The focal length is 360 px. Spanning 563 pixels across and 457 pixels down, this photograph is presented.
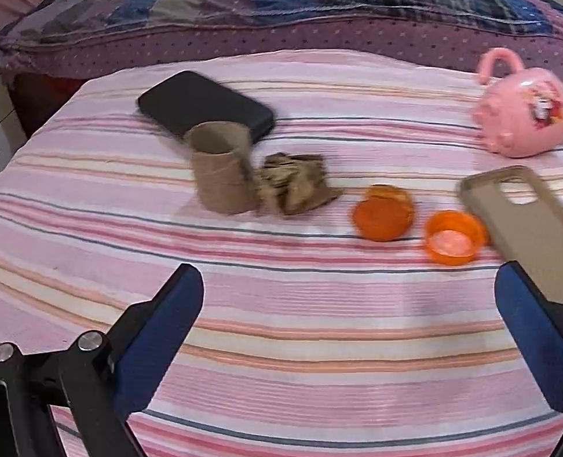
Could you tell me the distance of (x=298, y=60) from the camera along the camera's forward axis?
0.371 meters

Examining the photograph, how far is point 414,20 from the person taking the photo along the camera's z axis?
65.6 centimetres

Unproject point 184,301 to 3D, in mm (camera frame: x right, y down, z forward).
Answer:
(-31, 23, 108)

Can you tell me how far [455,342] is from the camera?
0.169 meters

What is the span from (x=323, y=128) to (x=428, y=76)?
5.73 inches

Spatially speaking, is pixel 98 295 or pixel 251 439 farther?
pixel 98 295

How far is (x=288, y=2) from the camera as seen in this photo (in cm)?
71.5

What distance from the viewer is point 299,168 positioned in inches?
8.71

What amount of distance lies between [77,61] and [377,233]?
3.513ft

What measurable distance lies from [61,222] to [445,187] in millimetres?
307

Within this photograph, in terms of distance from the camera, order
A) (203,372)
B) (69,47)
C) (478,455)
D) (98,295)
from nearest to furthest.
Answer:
(478,455) < (203,372) < (98,295) < (69,47)

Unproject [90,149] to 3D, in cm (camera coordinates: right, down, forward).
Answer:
(-19.4, -6.8, 31.7)

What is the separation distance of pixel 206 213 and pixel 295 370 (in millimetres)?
129

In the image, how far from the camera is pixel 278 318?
196mm

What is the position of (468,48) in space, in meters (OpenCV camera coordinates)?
(0.417, -0.403, 0.657)

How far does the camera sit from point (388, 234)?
21.6 centimetres

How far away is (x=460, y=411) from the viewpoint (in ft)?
0.472

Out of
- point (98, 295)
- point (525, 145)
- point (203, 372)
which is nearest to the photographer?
point (203, 372)

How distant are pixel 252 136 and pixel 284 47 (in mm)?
583

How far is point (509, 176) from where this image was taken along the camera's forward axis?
24.3cm

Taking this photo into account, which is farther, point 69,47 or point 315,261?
point 69,47

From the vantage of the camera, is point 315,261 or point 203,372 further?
point 315,261

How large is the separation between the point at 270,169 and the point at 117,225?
124 mm
